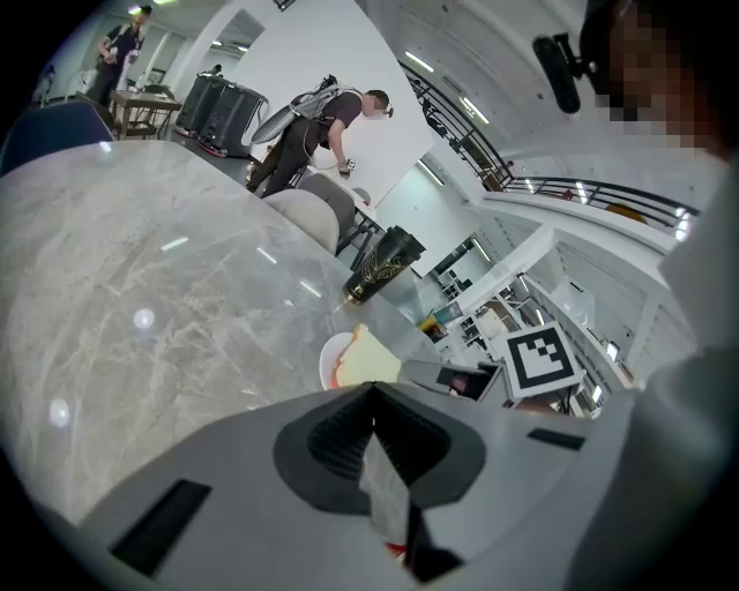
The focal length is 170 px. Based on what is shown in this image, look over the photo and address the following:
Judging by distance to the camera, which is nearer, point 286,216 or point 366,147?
point 286,216

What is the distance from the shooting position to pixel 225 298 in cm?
19.0

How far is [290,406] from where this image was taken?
0.232 ft

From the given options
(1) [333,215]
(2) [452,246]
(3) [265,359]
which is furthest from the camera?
(2) [452,246]

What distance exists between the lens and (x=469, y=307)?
7.300 ft

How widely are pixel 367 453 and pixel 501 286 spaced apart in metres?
2.572

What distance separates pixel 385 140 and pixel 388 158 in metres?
0.277

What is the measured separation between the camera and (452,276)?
496.7 cm

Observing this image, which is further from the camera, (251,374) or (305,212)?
(305,212)

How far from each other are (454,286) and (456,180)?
9.565 ft

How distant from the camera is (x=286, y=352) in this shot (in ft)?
0.685

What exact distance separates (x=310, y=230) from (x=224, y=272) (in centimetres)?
40.0

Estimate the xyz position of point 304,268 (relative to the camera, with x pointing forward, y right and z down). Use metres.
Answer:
(0.350, -0.138, -0.058)

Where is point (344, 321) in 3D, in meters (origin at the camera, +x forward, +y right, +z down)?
(0.333, -0.049, 0.050)

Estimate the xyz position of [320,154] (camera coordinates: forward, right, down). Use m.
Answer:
(2.104, -0.730, -2.099)

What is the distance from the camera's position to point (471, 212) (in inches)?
170.50

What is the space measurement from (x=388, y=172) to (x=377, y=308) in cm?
264.7

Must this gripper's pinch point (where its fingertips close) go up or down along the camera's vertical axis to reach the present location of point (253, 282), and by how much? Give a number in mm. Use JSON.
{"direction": "up", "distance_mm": 75}

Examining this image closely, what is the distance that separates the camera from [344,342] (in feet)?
0.931

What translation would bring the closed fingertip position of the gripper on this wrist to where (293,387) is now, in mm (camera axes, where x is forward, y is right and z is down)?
(75, -99, 56)

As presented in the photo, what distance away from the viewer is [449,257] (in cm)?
494.0

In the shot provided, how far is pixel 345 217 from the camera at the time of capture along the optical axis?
1.058 m

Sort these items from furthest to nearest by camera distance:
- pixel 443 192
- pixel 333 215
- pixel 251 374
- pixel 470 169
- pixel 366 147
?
1. pixel 443 192
2. pixel 470 169
3. pixel 366 147
4. pixel 333 215
5. pixel 251 374

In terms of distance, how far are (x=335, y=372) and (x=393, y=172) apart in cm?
287.8

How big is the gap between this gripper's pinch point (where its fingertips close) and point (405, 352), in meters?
0.322

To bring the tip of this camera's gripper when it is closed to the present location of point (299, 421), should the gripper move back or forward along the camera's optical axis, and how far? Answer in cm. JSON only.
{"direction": "back", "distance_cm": 5.1}

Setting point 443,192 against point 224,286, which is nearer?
point 224,286
